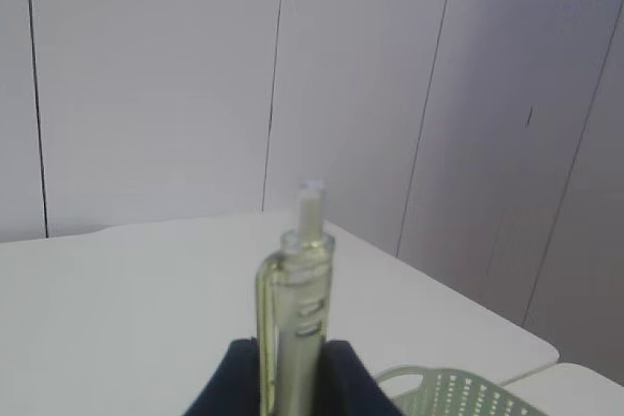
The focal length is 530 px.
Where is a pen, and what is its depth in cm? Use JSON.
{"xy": [298, 324], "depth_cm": 10.6}
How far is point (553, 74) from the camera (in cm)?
132.1
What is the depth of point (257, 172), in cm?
100.1
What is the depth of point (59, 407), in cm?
47.6
